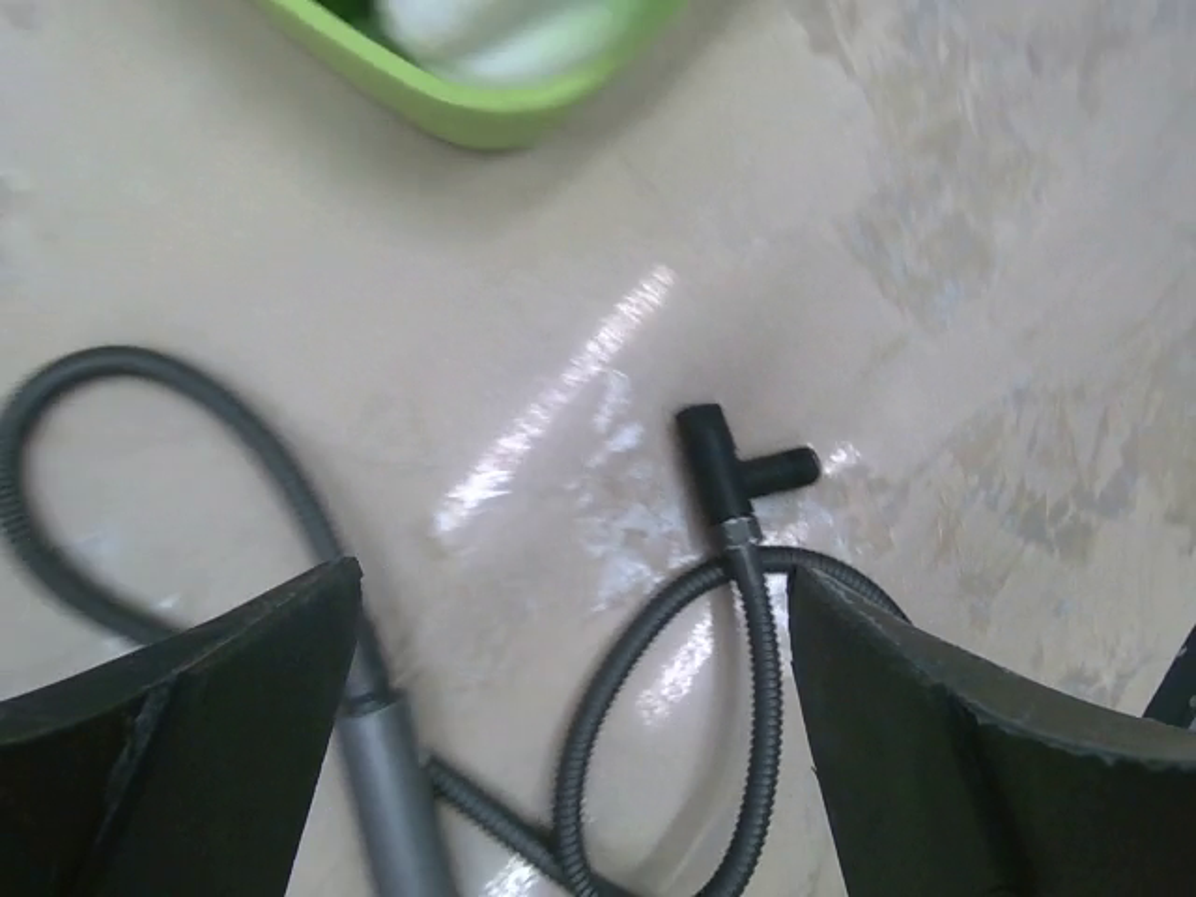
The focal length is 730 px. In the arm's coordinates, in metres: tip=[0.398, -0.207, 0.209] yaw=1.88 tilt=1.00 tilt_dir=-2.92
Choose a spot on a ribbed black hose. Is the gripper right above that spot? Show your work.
Ribbed black hose: pixel (554, 851)
Spot straight below the gripper: (528, 571)
Offset right in the picture ≈ 0.012 m
Offset up in the picture ≈ -0.119 m
Picture right, in the arm's axes = (cos(yaw), sin(yaw)) = (cos(1.88), sin(1.88)) = (-0.304, 0.953)
Picture up, in the arm's axes = (-sin(yaw), cos(yaw)) = (-0.953, -0.304)
Move = offset right × picture right + offset up × picture up = 0.012 × (-0.304, 0.953) + (-0.119) × (-0.953, -0.304) = (0.110, 0.048) m
Target = tip + move = (0.398, -0.207) + (0.110, 0.048) = (0.508, -0.159) m
Distance to move = √(0.110² + 0.048²) = 0.120 m
Lined up (within 0.02 m)? 0.120 ≥ 0.02, so no
